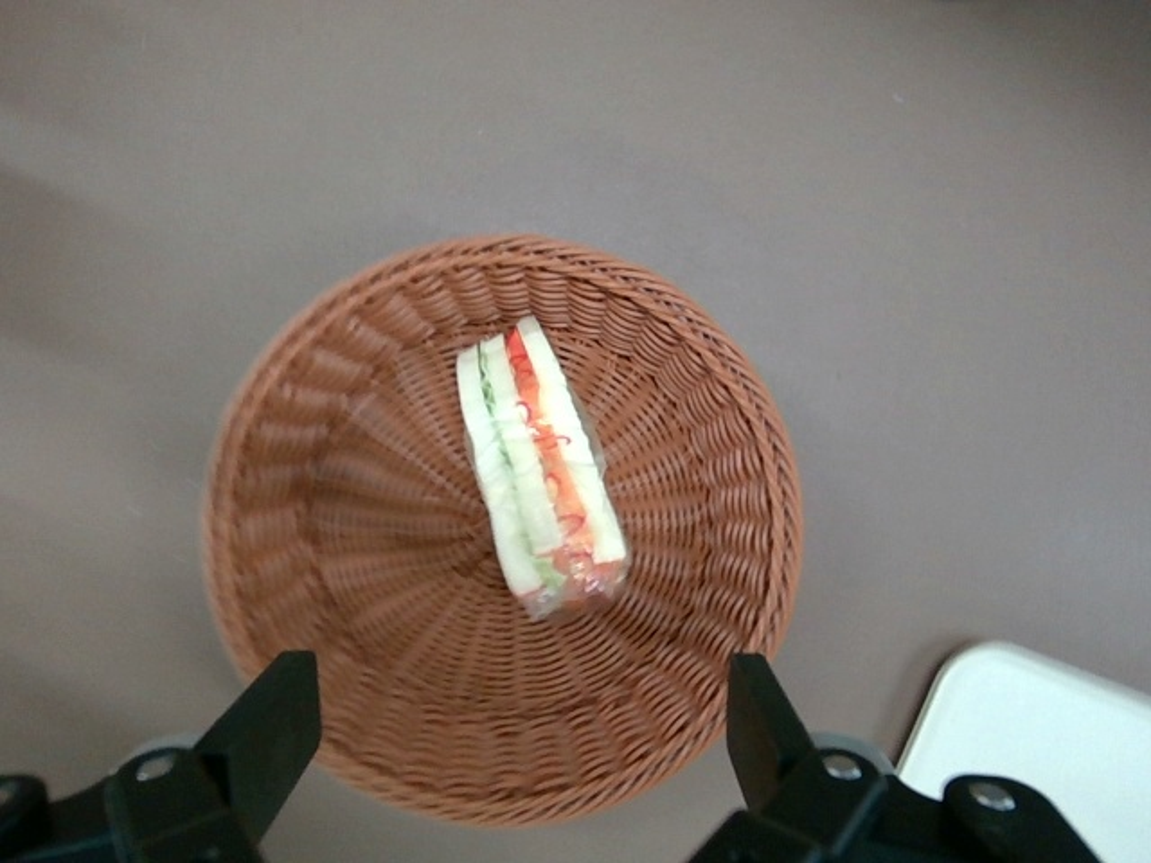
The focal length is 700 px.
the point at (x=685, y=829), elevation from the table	0.0 in
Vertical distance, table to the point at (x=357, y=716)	1.5 in
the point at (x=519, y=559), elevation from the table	4.9 in
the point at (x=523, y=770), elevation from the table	1.6 in
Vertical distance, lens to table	15.5 in
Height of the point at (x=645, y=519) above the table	0.7 in
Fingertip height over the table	9.2 in
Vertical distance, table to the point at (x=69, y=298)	0.0 in
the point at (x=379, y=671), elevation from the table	0.6 in
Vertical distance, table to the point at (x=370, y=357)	0.9 in
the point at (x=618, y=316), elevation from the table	1.5 in
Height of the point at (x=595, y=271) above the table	2.2 in
